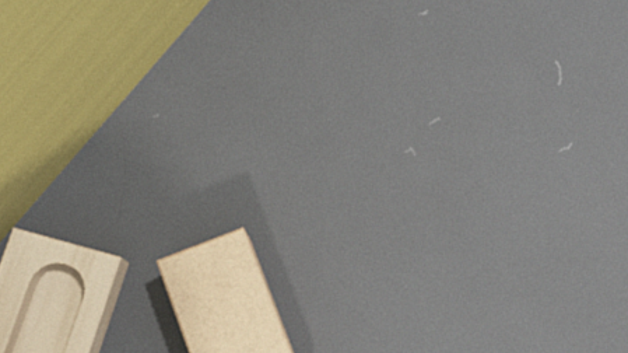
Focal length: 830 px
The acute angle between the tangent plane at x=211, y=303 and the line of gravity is 90°.
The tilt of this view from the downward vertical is 17°.
